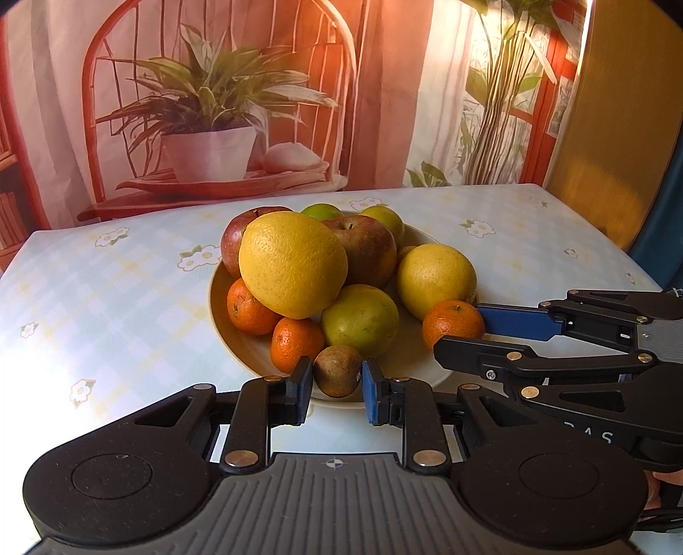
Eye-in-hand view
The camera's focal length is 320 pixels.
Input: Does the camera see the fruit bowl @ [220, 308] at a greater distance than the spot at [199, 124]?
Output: No
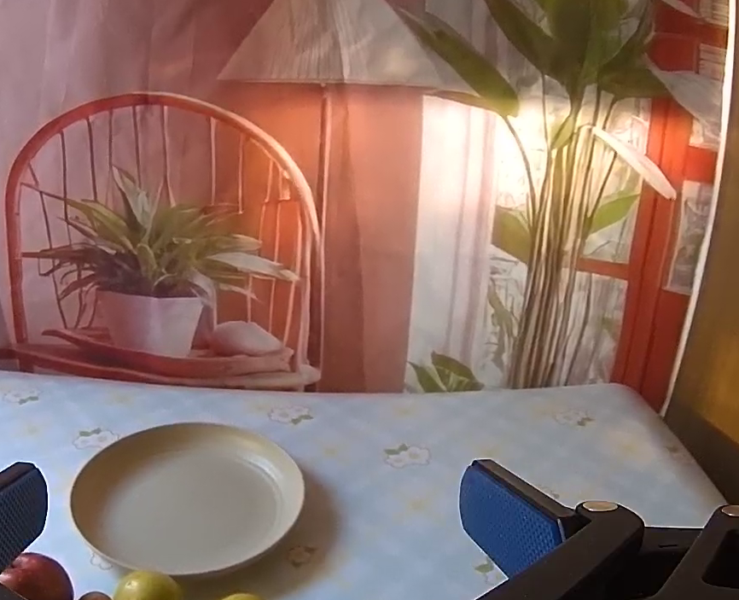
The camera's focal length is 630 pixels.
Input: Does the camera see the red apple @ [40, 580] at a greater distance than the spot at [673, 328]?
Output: No
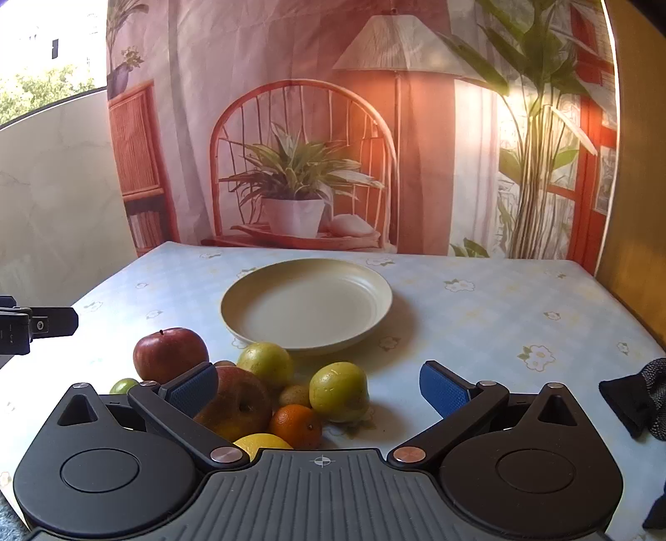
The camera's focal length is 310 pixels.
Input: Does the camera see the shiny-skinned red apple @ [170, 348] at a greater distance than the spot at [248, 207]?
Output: No
